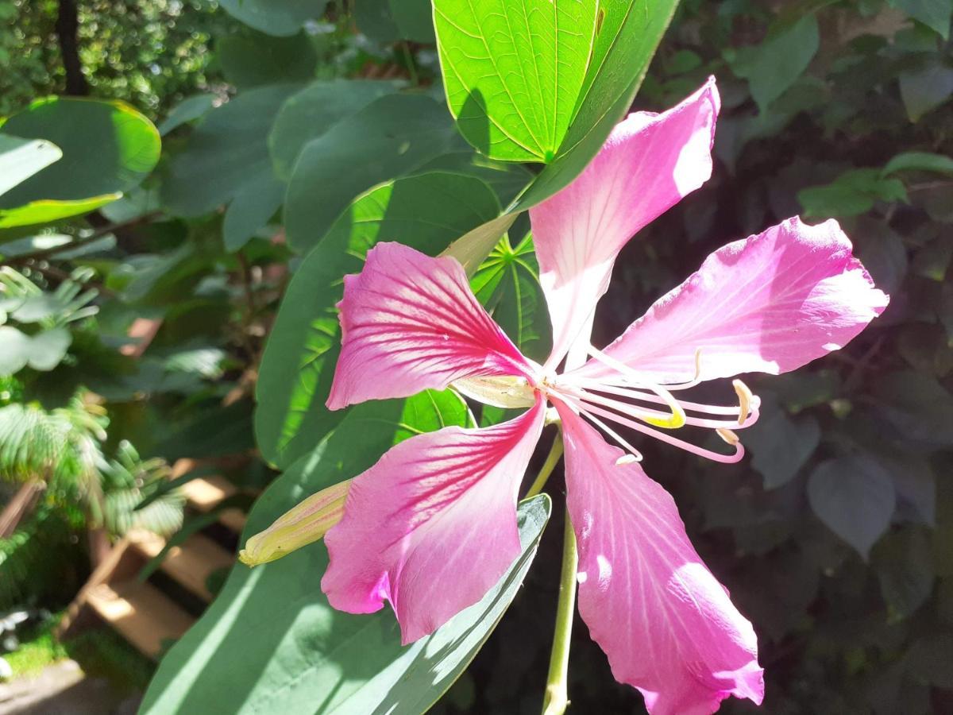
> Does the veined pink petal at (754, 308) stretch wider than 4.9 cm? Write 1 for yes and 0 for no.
0
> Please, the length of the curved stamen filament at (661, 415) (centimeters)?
3.6
